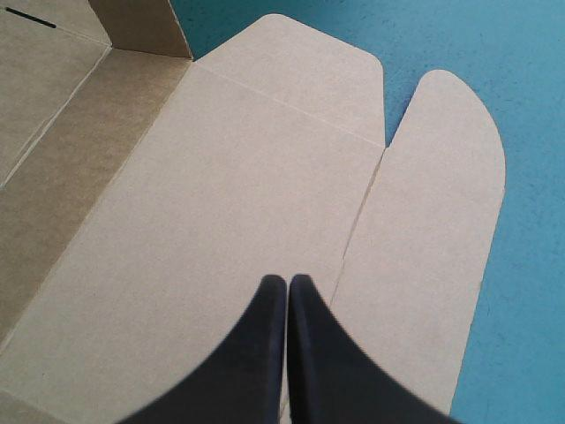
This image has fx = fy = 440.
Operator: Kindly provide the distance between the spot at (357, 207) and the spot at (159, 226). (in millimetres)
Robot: Estimated: 155 millimetres.
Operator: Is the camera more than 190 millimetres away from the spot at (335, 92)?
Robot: yes
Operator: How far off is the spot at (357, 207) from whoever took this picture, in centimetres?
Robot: It's about 35.0 centimetres away.
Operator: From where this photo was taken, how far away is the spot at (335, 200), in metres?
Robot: About 0.351 metres from the camera.
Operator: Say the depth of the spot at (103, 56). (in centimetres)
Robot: The spot at (103, 56) sits about 40.9 centimetres away.
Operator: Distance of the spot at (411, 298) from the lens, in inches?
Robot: Roughly 12.6 inches from the viewpoint.
